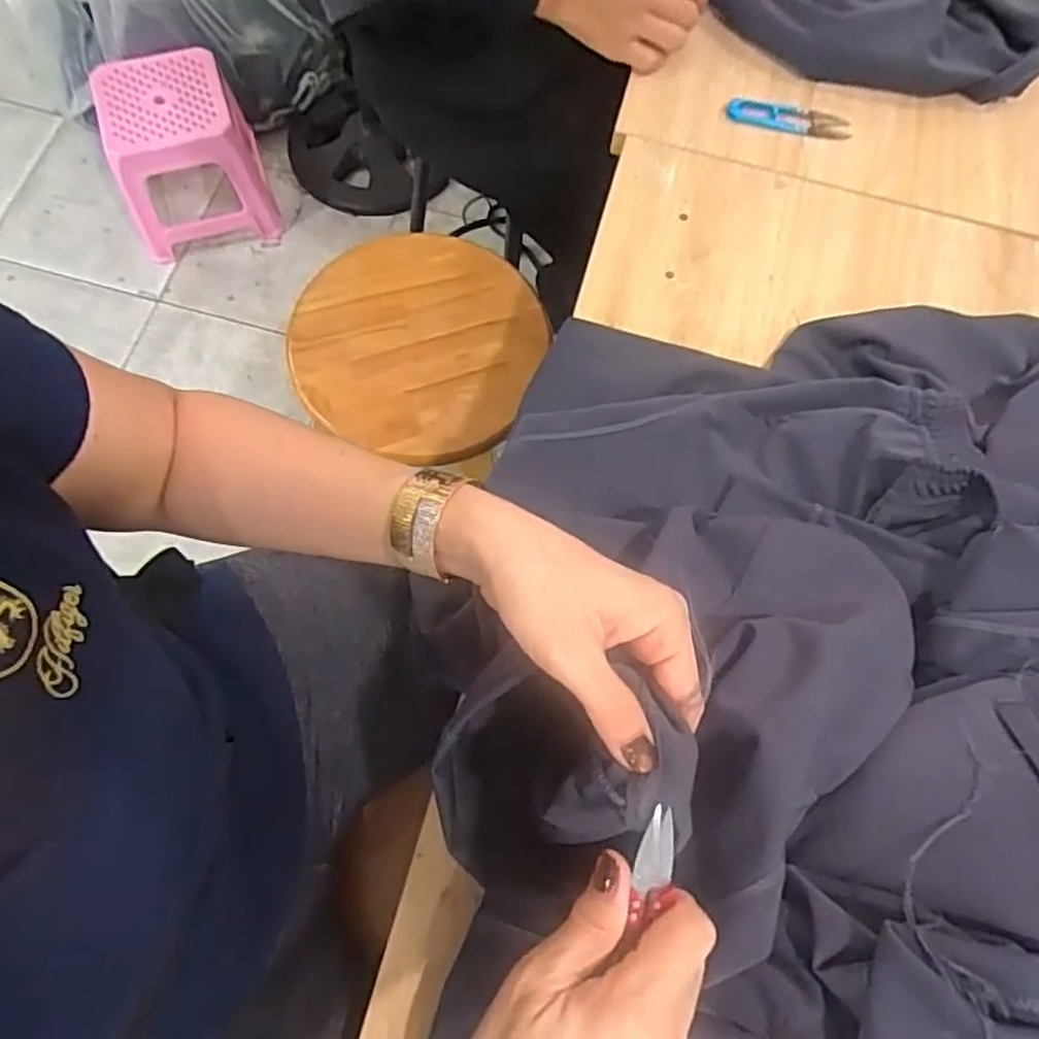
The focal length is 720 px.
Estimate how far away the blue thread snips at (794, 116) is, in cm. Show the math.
Edges: (724, 109), (849, 128)
True size ~ 12.4 cm
Size in the image = sqrt((849 - 724)**2 + (128 - 109)**2) = 126 px
Distance from the camera = focal length * true size / size in the image = 720 * 12.4 / 126 = 70.9 cm
